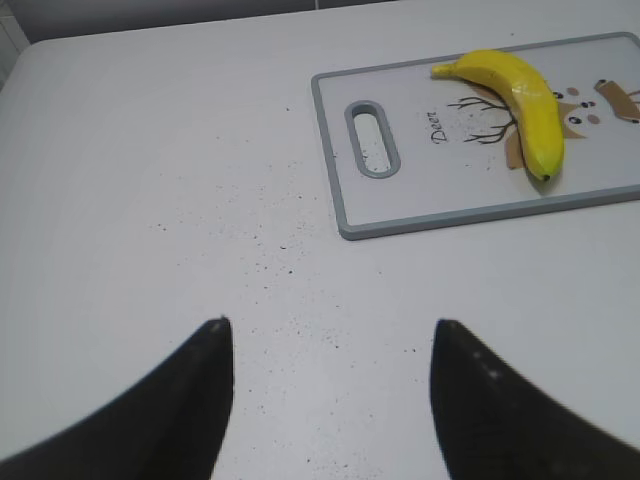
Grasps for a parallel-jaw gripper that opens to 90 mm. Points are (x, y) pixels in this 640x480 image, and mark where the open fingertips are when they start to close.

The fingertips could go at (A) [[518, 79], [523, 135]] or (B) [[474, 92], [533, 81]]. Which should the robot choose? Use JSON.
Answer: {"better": "B", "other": "finger_hits_object"}

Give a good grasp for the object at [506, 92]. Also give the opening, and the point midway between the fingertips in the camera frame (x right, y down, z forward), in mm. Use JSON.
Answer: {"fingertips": [[502, 138], [563, 121]], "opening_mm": 61, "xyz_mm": [192, -86, 451]}

